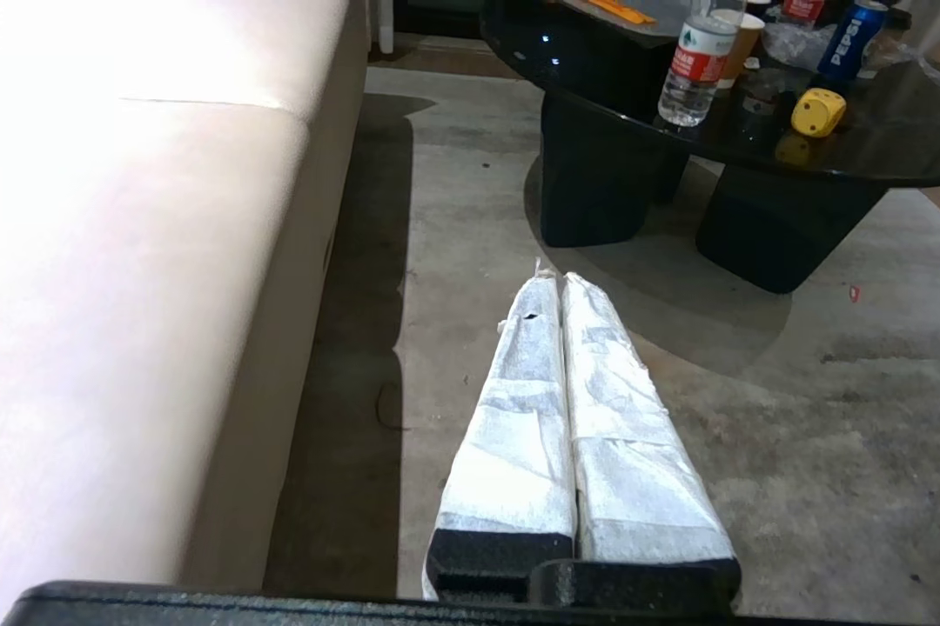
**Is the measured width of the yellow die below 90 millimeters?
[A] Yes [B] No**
[A] Yes

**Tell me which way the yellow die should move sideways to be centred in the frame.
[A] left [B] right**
[A] left

